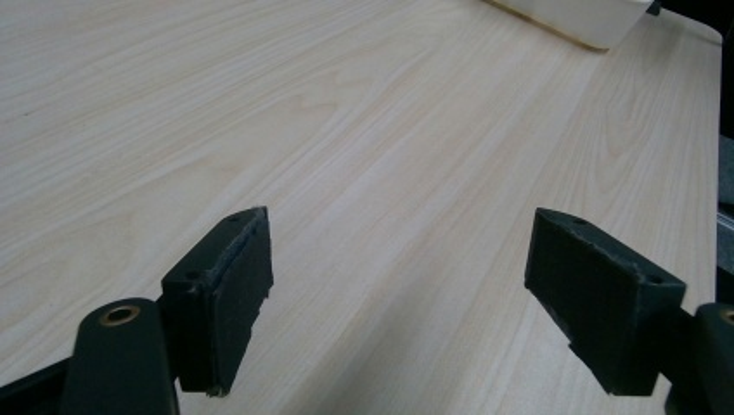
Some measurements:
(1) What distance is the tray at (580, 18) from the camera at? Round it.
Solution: 13 inches
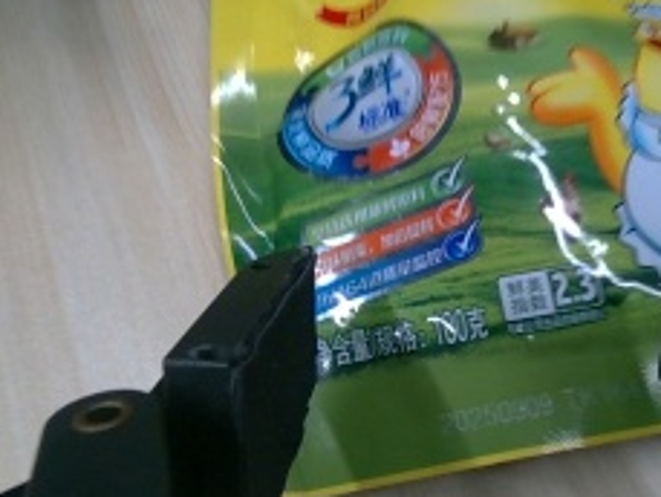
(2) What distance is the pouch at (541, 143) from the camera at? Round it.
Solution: 5 inches
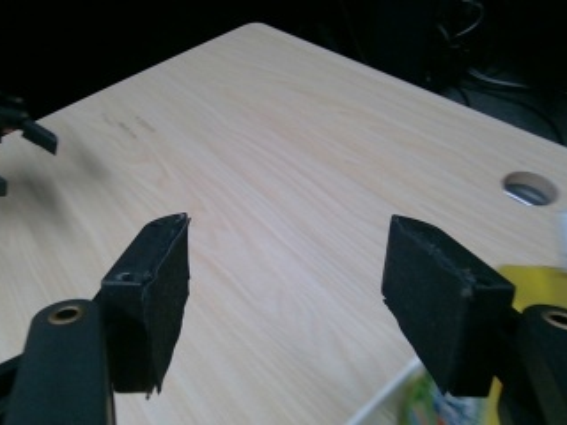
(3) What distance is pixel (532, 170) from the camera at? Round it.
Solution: 17 inches
